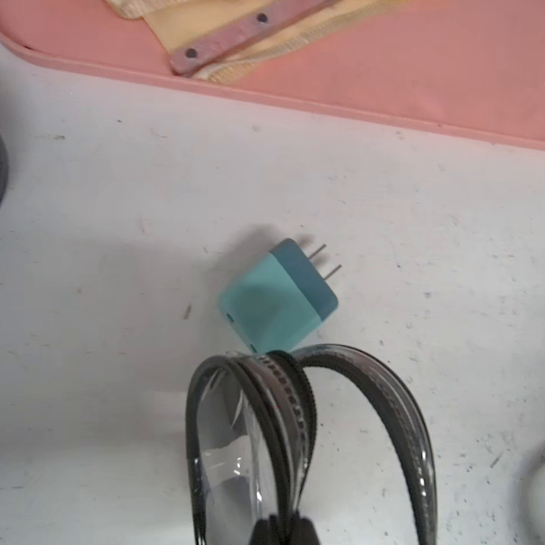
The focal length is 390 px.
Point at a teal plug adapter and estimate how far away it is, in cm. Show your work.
Pixel: (278, 305)
Opposite edges: (239, 335), (317, 269)
Size in the image = √((317 − 239)² + (335 − 269)²) = 102 px
Real size ≈ 4.8 cm
Depth = focal length × real size ÷ size in the image = 390 × 4.8 ÷ 102 = 18.4 cm
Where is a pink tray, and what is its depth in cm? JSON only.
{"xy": [478, 80], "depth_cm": 26.0}
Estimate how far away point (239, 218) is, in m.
0.211
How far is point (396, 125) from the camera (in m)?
0.242
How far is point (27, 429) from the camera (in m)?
0.174
